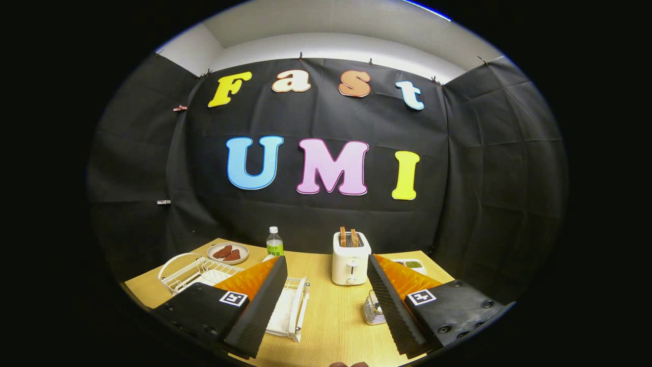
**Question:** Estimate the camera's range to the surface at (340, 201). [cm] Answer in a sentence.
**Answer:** Relative to the camera, the surface at (340, 201) sits at a depth of 79.6 cm.

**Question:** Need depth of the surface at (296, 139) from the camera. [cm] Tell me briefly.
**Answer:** The depth of the surface at (296, 139) is 76.9 cm.

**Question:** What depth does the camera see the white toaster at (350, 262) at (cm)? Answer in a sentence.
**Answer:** The white toaster at (350, 262) appears at a camera distance of 44.6 cm.

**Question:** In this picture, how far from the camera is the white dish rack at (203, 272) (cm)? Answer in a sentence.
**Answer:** Seen from the camera, the white dish rack at (203, 272) lies at a depth of 39.5 cm.

